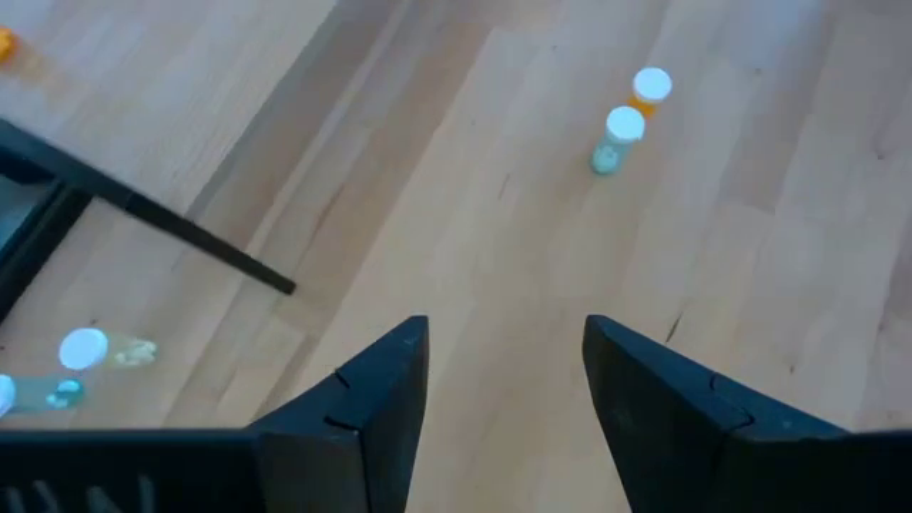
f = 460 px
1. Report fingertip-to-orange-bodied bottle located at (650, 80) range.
The gap from the gripper tips to the orange-bodied bottle located at (650, 80) is around 306 mm.
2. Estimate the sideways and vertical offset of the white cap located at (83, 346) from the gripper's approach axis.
The in-plane displacement from the gripper axis to the white cap located at (83, 346) amounts to 255 mm to the left and 98 mm down.
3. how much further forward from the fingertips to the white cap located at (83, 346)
The approach-axis offset between the TCP and the white cap located at (83, 346) is 161 mm.
